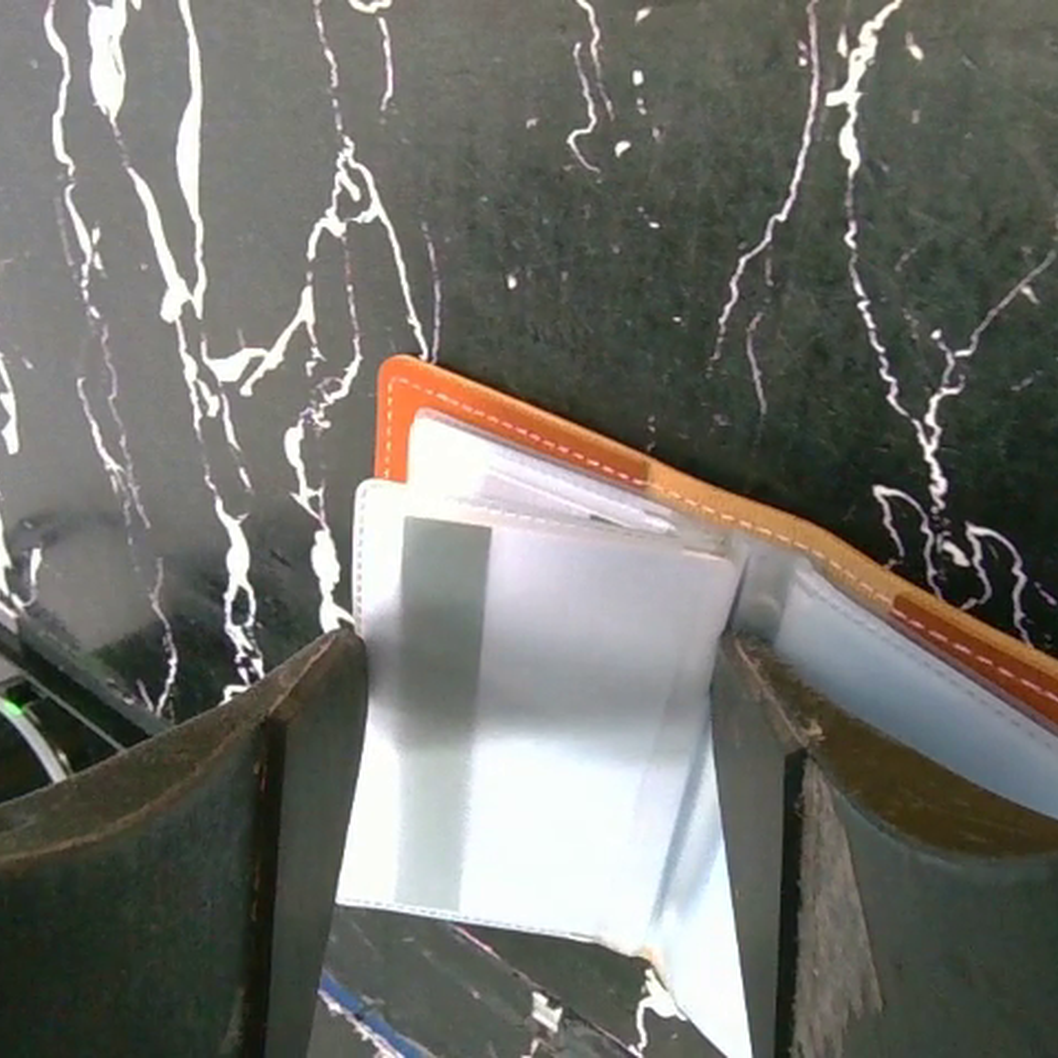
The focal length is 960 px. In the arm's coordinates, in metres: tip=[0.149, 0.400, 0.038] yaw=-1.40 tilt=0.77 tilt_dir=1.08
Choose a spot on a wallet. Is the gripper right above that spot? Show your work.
Wallet: pixel (563, 571)
Where the gripper would land: (537, 652)
Gap right in the image ≈ 0.004 m
Gap up in the image ≈ 0.015 m
Image right, in the arm's axes = (cos(yaw), sin(yaw)) = (cos(-1.40), sin(-1.40)) = (0.170, -0.985)
Image up, in the arm's axes = (-sin(yaw), cos(yaw)) = (0.985, 0.170)
Move = gap right × image right + gap up × image up = 0.004 × (0.170, -0.985) + 0.015 × (0.985, 0.170) = (0.015, -0.001) m
Goal = tip + move = (0.149, 0.400) + (0.015, -0.001) = (0.164, 0.399) m
Distance to move = √(0.015² + (-0.001)²) = 0.015 m
Lined up (within 0.02 m)? 0.015 < 0.02, so yes
